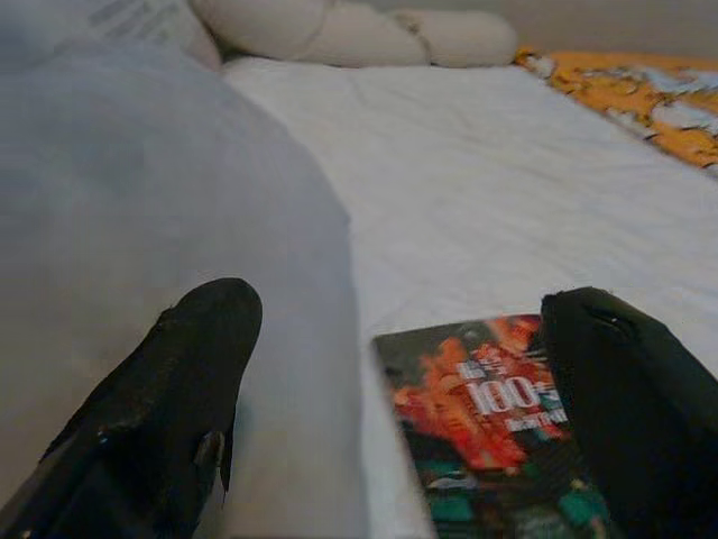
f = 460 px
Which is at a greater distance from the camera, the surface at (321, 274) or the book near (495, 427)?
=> book near (495, 427)
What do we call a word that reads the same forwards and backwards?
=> It is called a palindrome.
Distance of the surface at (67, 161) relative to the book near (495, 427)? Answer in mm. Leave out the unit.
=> 259
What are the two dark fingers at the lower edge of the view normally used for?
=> Gripping and picking things up
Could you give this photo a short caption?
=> A gripper reaching over a white sheet
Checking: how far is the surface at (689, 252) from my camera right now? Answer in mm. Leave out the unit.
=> 486
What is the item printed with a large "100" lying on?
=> A white sheet
